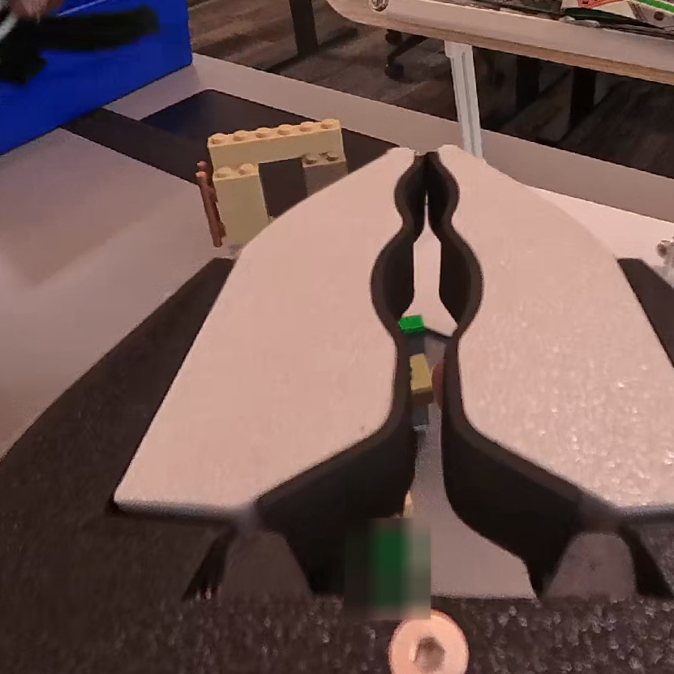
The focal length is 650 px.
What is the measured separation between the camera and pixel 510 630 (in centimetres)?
5.6

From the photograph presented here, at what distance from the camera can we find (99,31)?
28.8cm

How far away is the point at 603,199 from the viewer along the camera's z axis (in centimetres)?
45.3

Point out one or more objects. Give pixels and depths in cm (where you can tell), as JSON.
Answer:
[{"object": "tan arch build", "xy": [277, 169]}, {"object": "blue bin", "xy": [71, 85], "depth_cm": 62.8}]

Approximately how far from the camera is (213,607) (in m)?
0.060

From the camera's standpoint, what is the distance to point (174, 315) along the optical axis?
91mm

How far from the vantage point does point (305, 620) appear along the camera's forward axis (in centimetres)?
5.8

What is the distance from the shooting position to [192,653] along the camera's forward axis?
0.058 m
